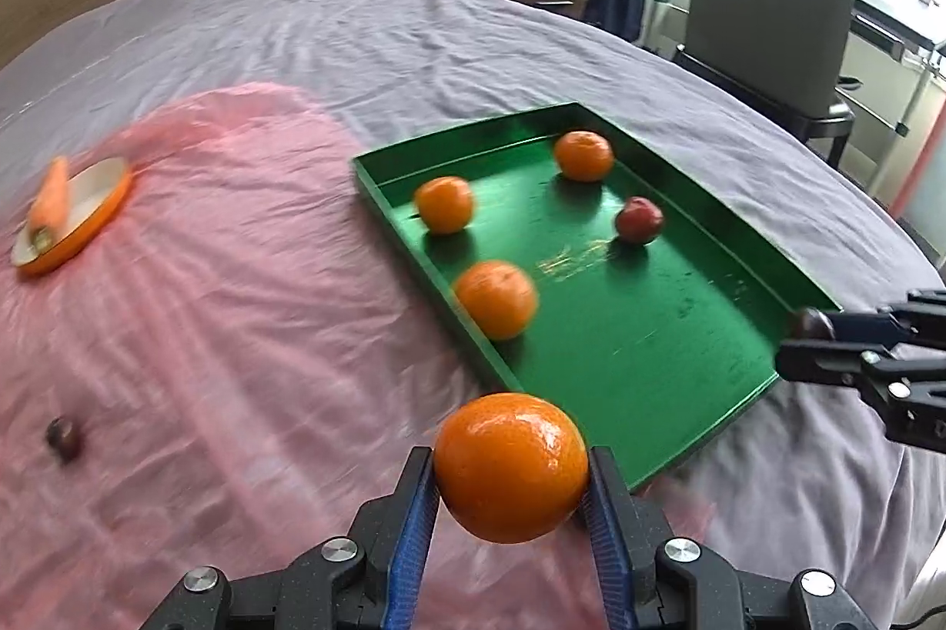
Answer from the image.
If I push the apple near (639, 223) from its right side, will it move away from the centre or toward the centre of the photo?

toward the centre

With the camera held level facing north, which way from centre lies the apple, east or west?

east

